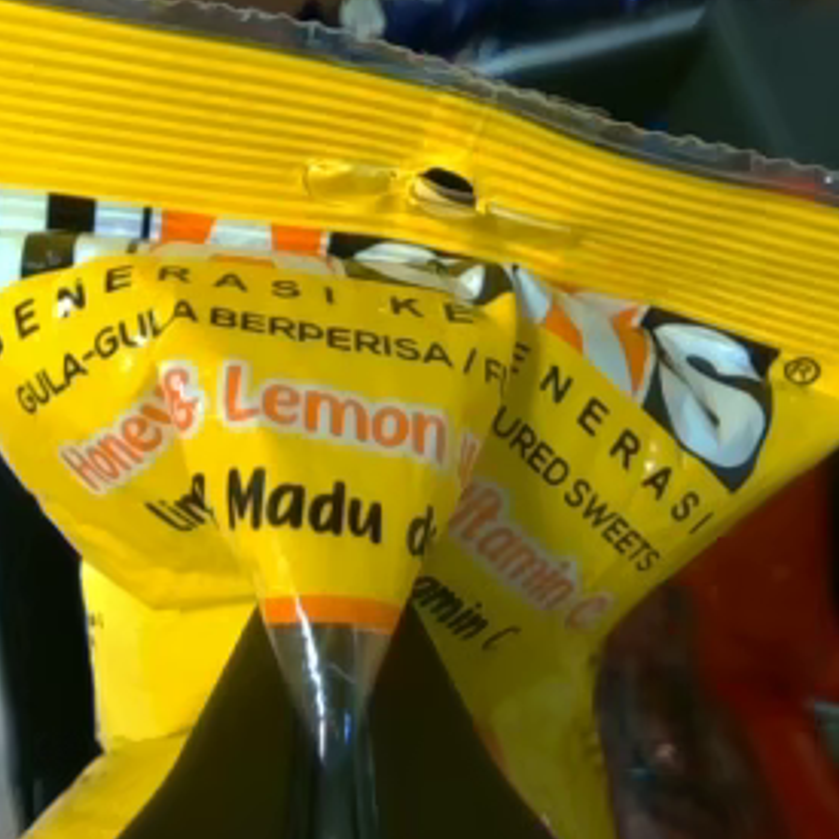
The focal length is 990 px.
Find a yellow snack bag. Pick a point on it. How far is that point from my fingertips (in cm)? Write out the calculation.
Where the fingertips would meet: at (314, 663), depth ≈ 9.5 cm
Yellow snack bag: at (398, 337), depth ≈ 8.6 cm
Forward = object depth - fingertip depth = 8.6 - 9.5 = -0.9 cm
Right of the fingertips ≈ 0.7 cm
Down from the fingertips ≈ -3.2 cm
Distance = √(forward² + right² + down²) = √((-0.9)² + 0.7² + (-3.2)²) = 3.4 cm
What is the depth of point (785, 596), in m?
0.196
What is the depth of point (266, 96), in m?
0.087
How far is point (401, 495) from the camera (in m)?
0.080
